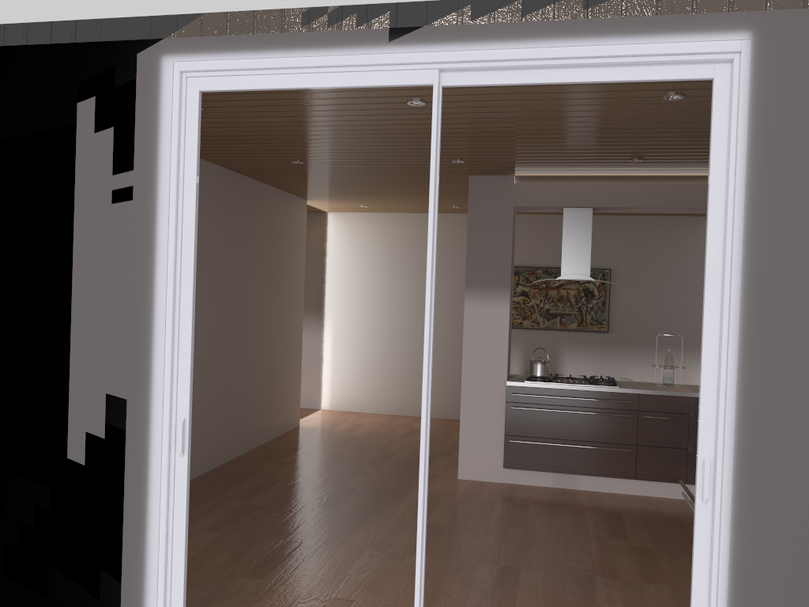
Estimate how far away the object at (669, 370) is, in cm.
615.2
